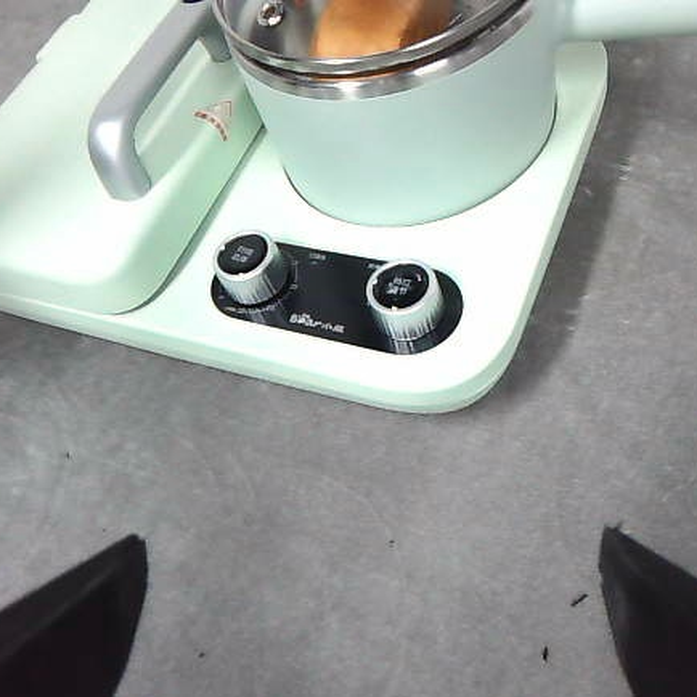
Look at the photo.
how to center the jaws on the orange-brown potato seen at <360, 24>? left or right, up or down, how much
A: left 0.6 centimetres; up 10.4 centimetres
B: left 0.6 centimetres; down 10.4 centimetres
A
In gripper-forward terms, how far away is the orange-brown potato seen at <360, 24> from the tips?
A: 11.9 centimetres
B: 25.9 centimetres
B
